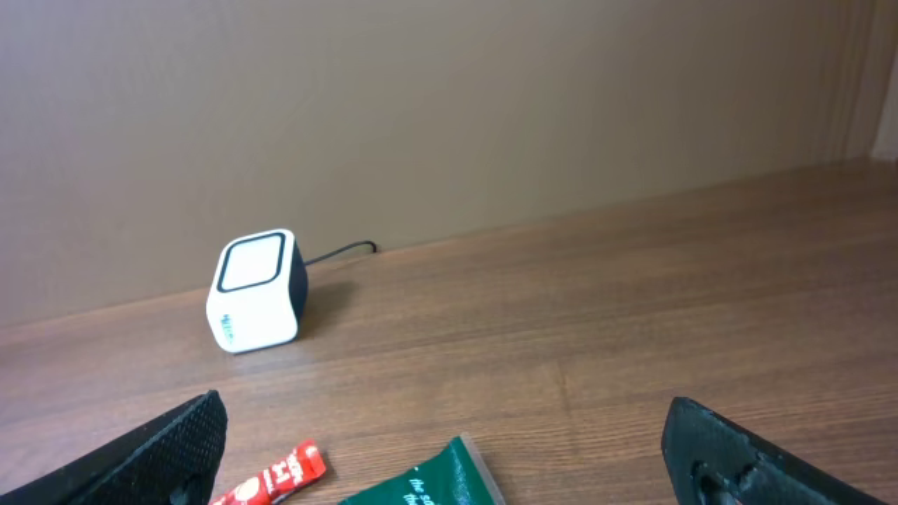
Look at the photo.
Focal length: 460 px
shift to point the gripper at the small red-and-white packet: Left by 10.2cm, down by 19.6cm
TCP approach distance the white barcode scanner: 34.2cm
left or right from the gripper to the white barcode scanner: Left
